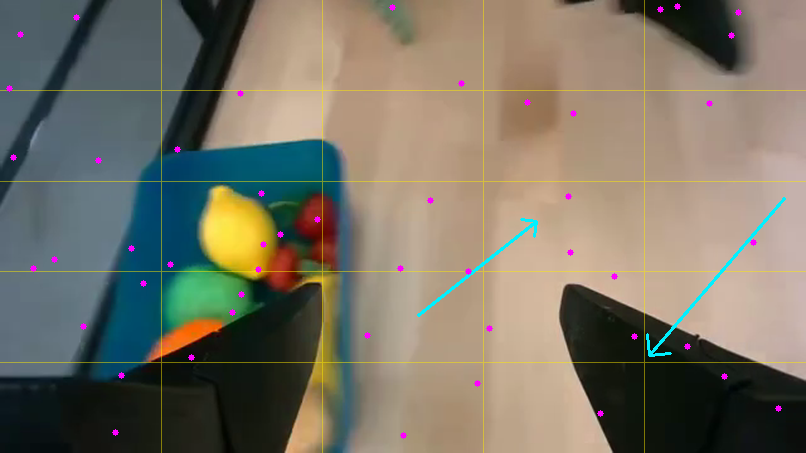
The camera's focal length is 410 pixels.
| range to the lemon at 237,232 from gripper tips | 178 millimetres |
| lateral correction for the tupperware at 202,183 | left |
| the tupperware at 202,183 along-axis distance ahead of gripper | 166 millimetres |
